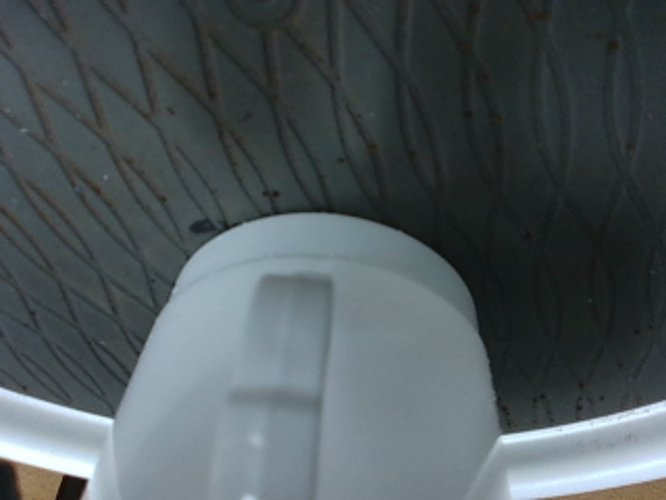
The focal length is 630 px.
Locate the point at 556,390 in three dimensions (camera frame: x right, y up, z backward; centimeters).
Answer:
(4.9, -3.2, -14.6)

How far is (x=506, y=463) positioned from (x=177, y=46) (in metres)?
0.126

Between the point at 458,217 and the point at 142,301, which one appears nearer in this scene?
the point at 458,217

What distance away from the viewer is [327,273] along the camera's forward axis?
0.106m

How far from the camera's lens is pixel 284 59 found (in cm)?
9.2

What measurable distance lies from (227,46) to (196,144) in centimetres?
1.9

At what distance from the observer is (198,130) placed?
0.336 ft

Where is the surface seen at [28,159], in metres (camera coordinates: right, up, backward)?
(-0.054, 0.015, -0.109)

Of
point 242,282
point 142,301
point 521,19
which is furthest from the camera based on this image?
point 142,301

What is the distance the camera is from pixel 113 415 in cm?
16.9

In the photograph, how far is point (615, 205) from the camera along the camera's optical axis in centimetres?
10.7

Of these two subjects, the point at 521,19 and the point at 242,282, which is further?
the point at 242,282

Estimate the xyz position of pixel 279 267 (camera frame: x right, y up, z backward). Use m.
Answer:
(-0.011, -0.003, -0.108)

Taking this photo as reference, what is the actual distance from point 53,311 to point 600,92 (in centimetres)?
11.6

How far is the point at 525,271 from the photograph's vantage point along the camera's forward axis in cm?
12.0

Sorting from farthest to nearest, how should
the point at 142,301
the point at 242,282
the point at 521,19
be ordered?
the point at 142,301 → the point at 242,282 → the point at 521,19

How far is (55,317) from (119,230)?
0.035 m

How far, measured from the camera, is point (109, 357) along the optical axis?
15.0 cm

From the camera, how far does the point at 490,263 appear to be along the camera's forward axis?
0.391ft

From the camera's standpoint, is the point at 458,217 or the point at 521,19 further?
the point at 458,217

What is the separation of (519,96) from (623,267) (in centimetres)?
4.3

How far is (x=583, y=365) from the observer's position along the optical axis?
0.139 meters
